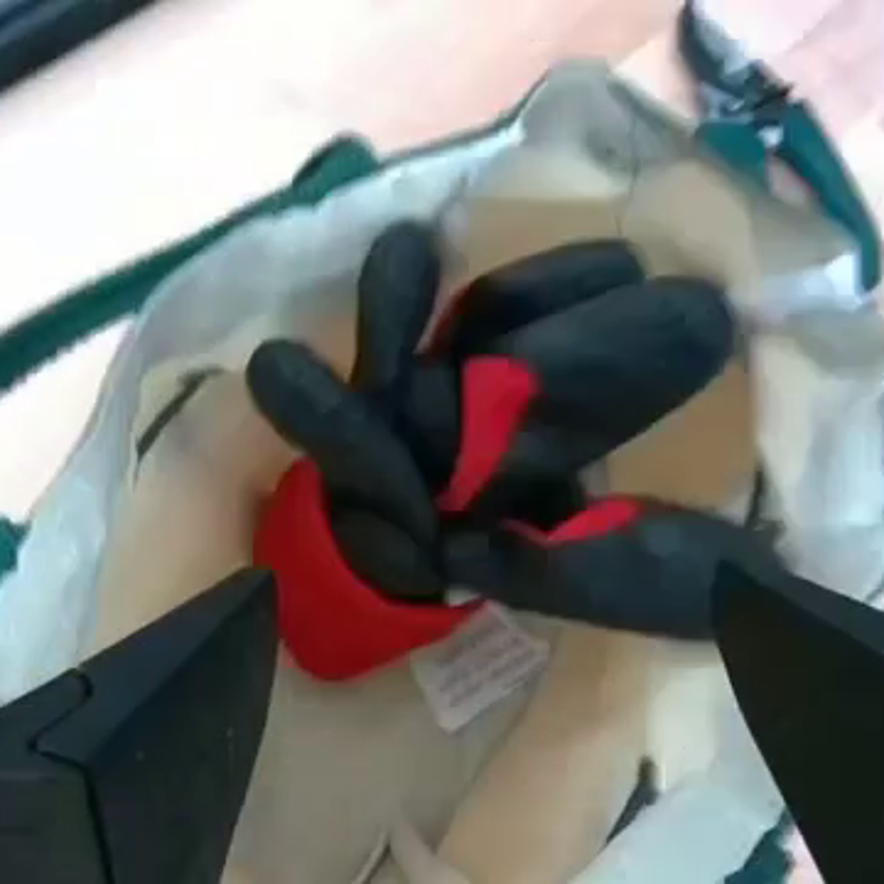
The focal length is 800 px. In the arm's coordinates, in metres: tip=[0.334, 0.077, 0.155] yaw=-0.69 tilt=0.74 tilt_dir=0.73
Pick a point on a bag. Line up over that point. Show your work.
Bag: at (423, 782)
Where the gripper would land: (385, 689)
Error right in the picture ≈ 0.012 m
Error up in the picture ≈ -0.027 m
Picture right, in the arm's axes = (cos(yaw), sin(yaw)) = (cos(-0.69), sin(-0.69)) = (0.771, -0.637)
Picture up, in the arm's axes = (-sin(yaw), cos(yaw)) = (0.637, 0.771)
Move = error right · picture right + error up · picture up = 0.012 · (0.771, -0.637) + (-0.027) · (0.637, 0.771) = (-0.008, -0.028) m
Goal = tip + move = (0.334, 0.077) + (-0.008, -0.028) = (0.326, 0.049) m
Distance to move = √((-0.008)² + (-0.028)²) = 0.029 m
Lined up before the move (within 0.02 m)? 0.029 ≥ 0.02, so no
